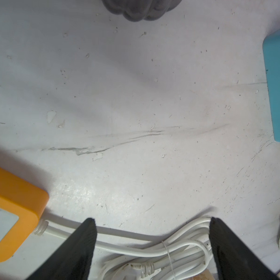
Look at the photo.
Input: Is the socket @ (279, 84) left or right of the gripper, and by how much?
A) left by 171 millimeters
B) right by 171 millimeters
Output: B
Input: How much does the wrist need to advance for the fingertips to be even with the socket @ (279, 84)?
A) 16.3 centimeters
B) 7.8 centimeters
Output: A
